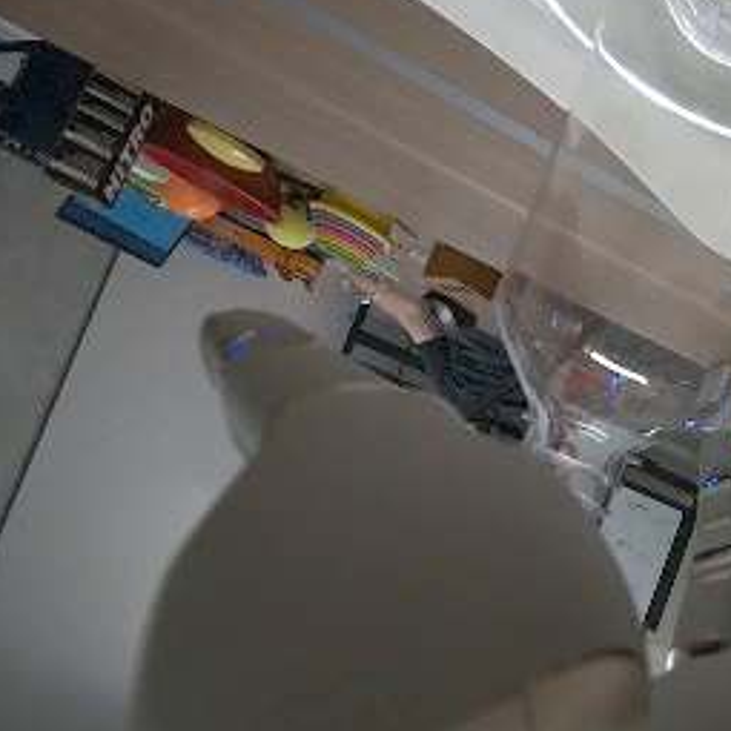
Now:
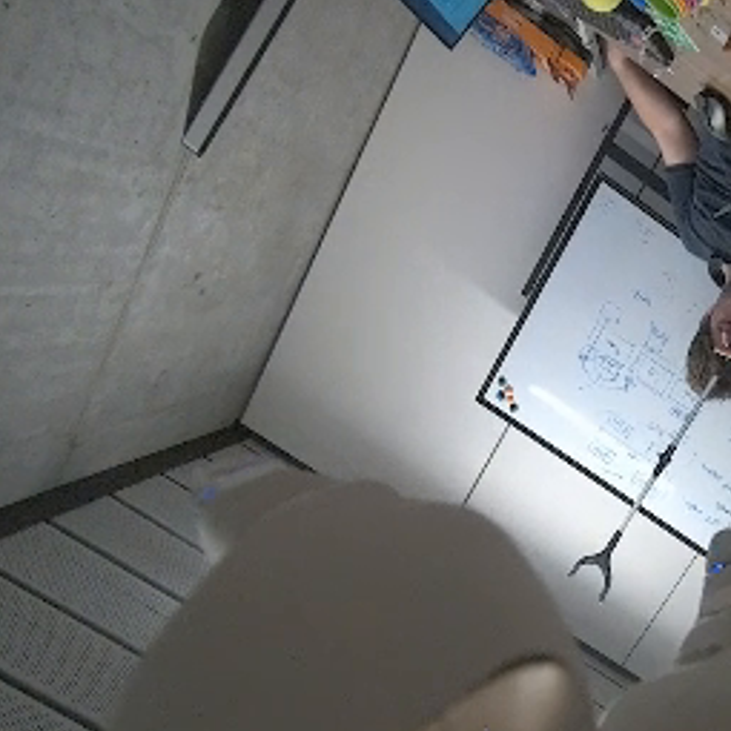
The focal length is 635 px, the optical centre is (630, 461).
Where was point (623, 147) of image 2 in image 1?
[372, 332]
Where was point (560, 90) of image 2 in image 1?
[296, 285]
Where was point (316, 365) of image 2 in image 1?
[30, 626]
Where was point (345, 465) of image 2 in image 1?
out of view
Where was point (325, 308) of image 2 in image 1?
[34, 560]
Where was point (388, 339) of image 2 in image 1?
[127, 577]
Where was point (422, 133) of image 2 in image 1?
[141, 346]
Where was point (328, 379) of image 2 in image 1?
[48, 644]
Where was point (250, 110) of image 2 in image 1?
out of view
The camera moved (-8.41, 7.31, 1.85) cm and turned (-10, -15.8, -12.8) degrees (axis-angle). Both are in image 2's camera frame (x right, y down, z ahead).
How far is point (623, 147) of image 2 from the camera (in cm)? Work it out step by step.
Same point in image 1: (372, 332)
Lens distortion: small, but non-square pixels can throw off triangulation
Depth by eye ≈ 189.7 cm
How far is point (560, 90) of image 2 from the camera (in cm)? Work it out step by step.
Same point in image 1: (296, 285)
Lens distortion: small, but non-square pixels can throw off triangulation
Depth by eye ≈ 212.2 cm
